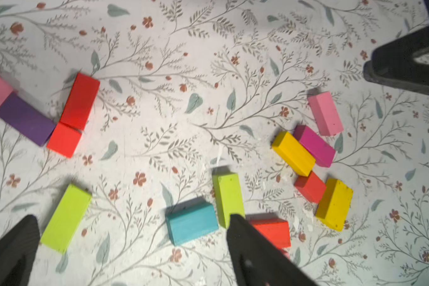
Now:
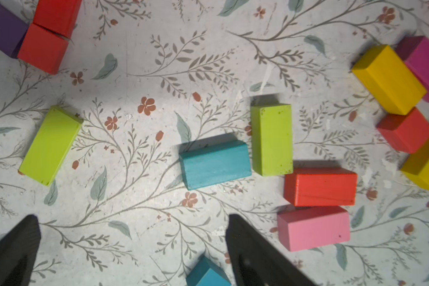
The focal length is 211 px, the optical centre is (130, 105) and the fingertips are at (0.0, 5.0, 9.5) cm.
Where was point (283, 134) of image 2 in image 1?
[236, 195]
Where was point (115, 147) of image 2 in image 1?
[116, 214]
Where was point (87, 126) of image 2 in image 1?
[95, 198]
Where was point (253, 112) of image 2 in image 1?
[214, 179]
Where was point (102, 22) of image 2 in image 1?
[107, 119]
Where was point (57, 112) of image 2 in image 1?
[73, 188]
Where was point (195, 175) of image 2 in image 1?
[179, 233]
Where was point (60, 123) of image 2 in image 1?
[75, 197]
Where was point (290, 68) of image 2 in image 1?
[233, 147]
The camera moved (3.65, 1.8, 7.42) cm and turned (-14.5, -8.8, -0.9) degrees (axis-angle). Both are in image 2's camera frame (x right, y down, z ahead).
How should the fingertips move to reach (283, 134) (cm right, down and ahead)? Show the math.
Match in image 1: (236, 195)
Lens distortion: small
With the camera's turn undone = (236, 195) rotated by (14.5, 8.8, 0.9) degrees = (269, 144)
Disparity in x = 269 − 283 = -14 px
Pixels from centre = 269 − 130 = 139 px
Depth = (focal length × move right − pixels from centre × move ahead) ÷ disparity = (211 × 3.65 − 139 × 7.42) ÷ (-14) = (770.15 − 1031.38) ÷ (-14) = -261.23 ÷ (-14) = 18.7 cm
Right of the camera ≈ 13.6 cm
Down from the camera ≈ 2.4 cm
Offset = (right, down, depth) − fingertips = (13.6, 2.4, 18.7) − (0.0, 5.0, 9.5) = (13.6, -2.6, 9.2) cm
Would closing now pinch that exact spot? no
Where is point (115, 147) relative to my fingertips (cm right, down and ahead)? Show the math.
Match in image 1: (116, 214)
Lens distortion: small
With the camera's turn undone = (116, 214) rotated by (14.5, 8.8, 0.9) degrees = (147, 153)
Disparity in x = 147 − 115 = 32 px
Pixels from centre = 147 − 130 = 17 px
Depth = (focal length × move right − pixels from centre × move ahead) ÷ disparity = (211 × 3.65 − 17 × 7.42) ÷ 32 = (770.15 − 126.14) ÷ 32 = 644.01 ÷ 32 = 20.1 cm
Right of the camera ≈ -1.5 cm
Down from the camera ≈ 3.7 cm
Offset = (right, down, depth) − fingertips = (-1.5, 3.7, 20.1) − (0.0, 5.0, 9.5) = (-1.5, -1.3, 10.6) cm
Would closing now pinch that exact spot? no
